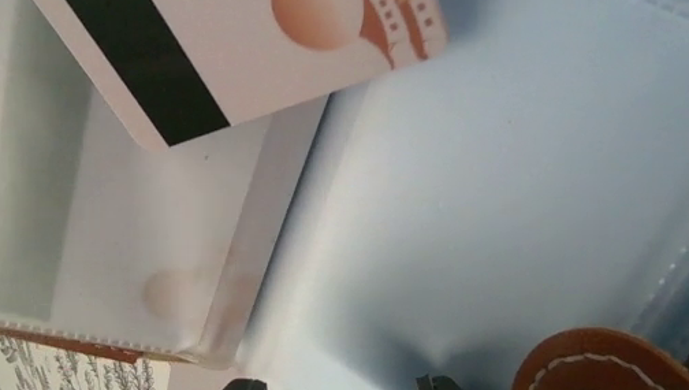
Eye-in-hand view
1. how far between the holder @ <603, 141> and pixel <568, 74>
around 1.0 cm
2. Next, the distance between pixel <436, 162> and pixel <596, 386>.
around 3.9 cm
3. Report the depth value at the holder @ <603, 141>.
around 7.4 cm
